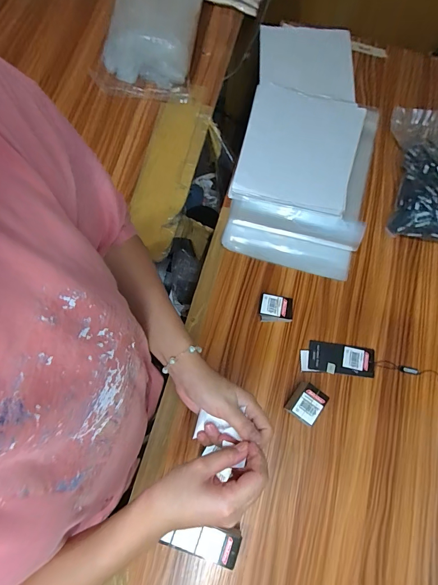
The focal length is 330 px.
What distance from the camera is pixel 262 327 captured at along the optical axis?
1.859 ft

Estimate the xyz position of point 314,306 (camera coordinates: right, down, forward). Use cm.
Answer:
(17.1, 2.8, 59.2)

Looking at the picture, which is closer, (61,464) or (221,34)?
(61,464)

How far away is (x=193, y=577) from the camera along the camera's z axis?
1.411 ft

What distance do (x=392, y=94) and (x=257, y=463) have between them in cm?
92.9

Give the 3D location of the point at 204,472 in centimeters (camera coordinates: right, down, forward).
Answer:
(-1.3, 16.9, 29.6)

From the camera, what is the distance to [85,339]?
0.244 meters

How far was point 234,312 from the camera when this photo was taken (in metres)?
0.574

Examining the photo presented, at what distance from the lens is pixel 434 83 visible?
80.1 centimetres

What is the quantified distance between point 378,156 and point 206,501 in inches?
28.43

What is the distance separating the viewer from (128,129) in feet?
2.416

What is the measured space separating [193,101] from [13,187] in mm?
625

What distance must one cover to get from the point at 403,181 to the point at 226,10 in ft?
1.949

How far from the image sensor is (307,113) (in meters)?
0.759

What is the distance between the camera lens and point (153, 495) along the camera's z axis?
0.945 ft

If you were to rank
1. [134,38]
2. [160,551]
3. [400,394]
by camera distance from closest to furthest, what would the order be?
[160,551], [400,394], [134,38]

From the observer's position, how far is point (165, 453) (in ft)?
1.605

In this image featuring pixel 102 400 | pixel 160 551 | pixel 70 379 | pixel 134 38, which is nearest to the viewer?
pixel 70 379

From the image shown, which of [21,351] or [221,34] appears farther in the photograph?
[221,34]

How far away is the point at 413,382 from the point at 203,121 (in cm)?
63.9

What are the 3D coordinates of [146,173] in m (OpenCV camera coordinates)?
(-0.149, -0.237, 0.703)

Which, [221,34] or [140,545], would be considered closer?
[140,545]

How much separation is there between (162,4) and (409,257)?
806 mm
